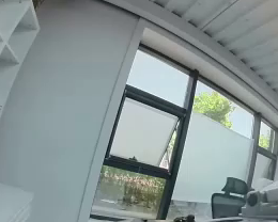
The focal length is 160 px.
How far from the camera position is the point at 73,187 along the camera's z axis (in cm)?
121.8

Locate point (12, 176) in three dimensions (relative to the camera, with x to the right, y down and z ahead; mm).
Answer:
(-1048, 489, 1046)

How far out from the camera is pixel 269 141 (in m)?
2.756

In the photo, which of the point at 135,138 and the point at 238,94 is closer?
the point at 135,138

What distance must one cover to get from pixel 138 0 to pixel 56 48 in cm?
102.4

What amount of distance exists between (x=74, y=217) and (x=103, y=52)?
156.0 cm

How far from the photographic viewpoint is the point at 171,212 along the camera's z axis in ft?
5.829

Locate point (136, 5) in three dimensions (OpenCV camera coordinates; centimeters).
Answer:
(-3.3, -115.1, 166.2)

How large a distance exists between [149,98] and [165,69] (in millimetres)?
494

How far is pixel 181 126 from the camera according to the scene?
6.633 feet

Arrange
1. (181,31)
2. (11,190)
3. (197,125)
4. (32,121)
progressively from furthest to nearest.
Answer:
1. (197,125)
2. (181,31)
3. (32,121)
4. (11,190)

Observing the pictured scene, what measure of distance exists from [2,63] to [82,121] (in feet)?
2.510

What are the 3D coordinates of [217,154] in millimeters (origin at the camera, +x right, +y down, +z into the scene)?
(1178, 615, 2183)

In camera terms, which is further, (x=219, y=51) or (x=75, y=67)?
(x=219, y=51)

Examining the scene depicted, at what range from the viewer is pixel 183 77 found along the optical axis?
221.4 centimetres

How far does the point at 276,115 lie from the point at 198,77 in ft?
6.131

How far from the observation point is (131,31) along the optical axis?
1.730 metres

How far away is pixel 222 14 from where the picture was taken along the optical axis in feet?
5.341

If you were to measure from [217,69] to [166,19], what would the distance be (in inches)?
37.11

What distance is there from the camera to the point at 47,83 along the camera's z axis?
51.70 inches

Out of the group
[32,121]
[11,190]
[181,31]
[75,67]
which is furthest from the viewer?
[181,31]

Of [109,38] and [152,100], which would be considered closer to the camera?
[109,38]

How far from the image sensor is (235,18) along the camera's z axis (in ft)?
5.279
